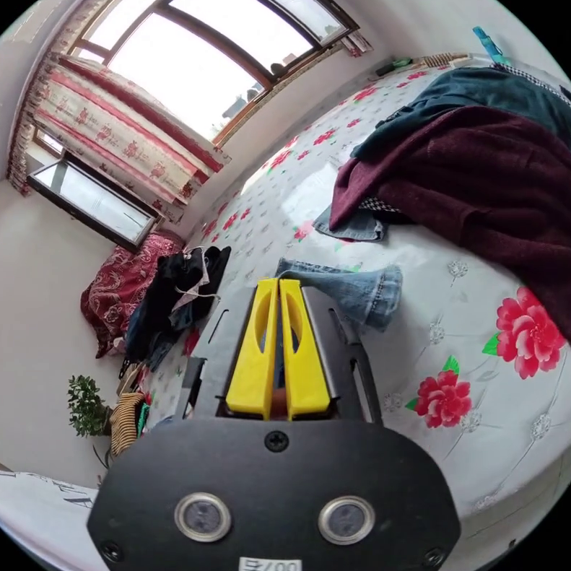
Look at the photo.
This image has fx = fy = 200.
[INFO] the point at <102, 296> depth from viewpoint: 4.4 ft.
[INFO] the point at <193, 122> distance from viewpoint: 5.0 ft.
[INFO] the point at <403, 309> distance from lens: 1.2 ft.
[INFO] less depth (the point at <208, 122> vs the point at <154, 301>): The point at <154, 301>.
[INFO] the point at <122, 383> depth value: 4.0 ft.
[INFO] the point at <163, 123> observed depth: 4.0 ft.
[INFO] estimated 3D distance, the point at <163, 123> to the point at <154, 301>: 5.3 ft.
